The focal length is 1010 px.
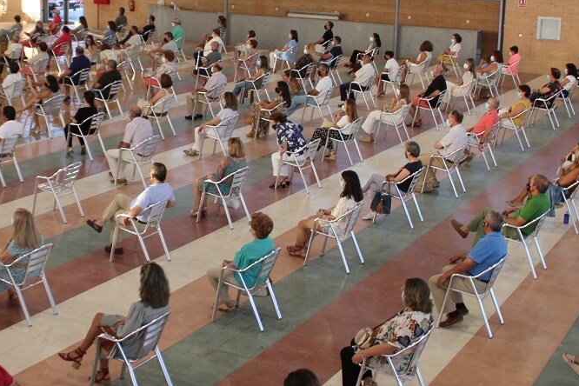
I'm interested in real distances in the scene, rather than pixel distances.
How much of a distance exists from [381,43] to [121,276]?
68.9 feet

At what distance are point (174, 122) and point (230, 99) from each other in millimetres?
3857

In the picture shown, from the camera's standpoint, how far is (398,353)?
8.51 meters

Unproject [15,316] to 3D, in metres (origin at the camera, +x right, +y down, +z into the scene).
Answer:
(-2.89, 1.30, 10.47)

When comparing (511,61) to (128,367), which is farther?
(511,61)

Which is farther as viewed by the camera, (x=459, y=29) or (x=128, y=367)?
(x=459, y=29)

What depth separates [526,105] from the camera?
1888 cm

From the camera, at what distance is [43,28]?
28.3 meters

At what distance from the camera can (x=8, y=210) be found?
14097 mm

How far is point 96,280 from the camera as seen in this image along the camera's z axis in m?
11.6

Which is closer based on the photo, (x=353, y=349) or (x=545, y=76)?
(x=353, y=349)

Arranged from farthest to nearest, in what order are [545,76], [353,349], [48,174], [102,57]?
[545,76] > [102,57] > [48,174] > [353,349]

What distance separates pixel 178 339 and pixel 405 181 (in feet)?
16.0

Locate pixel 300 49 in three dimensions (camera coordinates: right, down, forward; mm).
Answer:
(318, -4345, 30825)

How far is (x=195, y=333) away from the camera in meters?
10.3

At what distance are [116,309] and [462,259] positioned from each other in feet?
12.1

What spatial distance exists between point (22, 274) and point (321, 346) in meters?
3.11

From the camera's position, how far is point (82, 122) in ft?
54.9

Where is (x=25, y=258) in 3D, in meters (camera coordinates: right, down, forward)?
(-2.66, 0.67, 10.03)

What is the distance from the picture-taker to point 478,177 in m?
17.0

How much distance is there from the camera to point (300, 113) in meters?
21.8

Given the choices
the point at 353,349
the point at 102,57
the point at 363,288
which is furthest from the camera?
the point at 102,57

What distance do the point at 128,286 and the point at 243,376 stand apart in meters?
2.54
